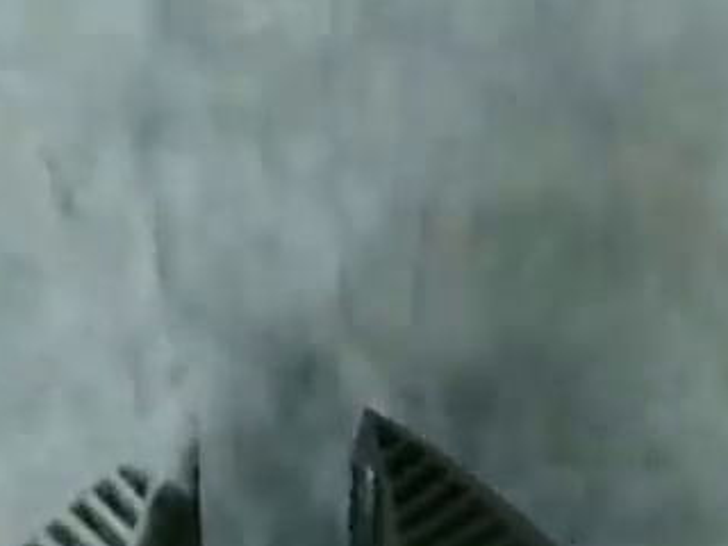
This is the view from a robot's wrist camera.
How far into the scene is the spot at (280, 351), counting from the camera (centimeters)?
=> The spot at (280, 351) has a depth from the camera of 17.3cm.
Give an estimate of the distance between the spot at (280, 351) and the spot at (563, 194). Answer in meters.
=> The spot at (280, 351) and the spot at (563, 194) sit about 0.058m from each other.
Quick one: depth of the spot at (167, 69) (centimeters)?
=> The range from the camera to the spot at (167, 69) is 19.1cm.
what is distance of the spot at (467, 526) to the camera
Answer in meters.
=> From where the picture was taken, the spot at (467, 526) is about 0.111m away.
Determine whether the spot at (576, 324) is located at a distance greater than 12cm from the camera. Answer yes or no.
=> yes
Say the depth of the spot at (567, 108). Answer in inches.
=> Looking through the camera, the spot at (567, 108) is about 7.6in away.
